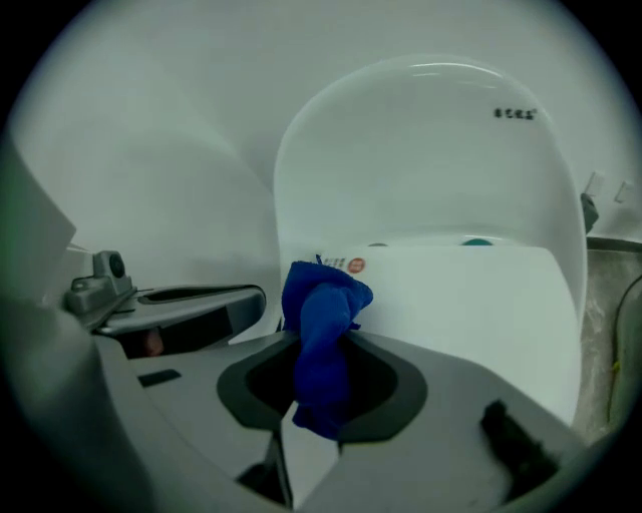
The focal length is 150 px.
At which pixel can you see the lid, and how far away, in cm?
(461, 302), 10.5 cm

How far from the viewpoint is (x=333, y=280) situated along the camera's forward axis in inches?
4.66

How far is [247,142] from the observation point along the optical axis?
43.2cm

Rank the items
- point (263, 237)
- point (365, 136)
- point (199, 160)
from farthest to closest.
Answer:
1. point (263, 237)
2. point (199, 160)
3. point (365, 136)

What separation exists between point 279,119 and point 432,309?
0.557 metres

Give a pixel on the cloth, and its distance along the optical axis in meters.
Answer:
[323, 332], 0.083 meters

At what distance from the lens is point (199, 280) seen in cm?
40.0

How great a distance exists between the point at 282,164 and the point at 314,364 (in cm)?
20.7

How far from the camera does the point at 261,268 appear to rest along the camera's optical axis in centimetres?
61.1

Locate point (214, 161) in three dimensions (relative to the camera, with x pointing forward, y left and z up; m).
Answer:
(0.411, 0.383, 0.328)

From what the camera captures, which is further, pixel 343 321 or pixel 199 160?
pixel 199 160

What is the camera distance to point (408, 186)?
148mm

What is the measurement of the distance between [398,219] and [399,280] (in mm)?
78

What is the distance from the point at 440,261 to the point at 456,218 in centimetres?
6.3

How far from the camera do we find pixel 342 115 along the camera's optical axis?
12.1cm

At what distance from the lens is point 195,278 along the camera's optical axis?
1.280ft

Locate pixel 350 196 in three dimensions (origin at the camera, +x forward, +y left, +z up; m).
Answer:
(0.177, -0.033, 0.072)

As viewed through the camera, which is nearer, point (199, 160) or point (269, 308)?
point (199, 160)

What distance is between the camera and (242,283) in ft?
1.758
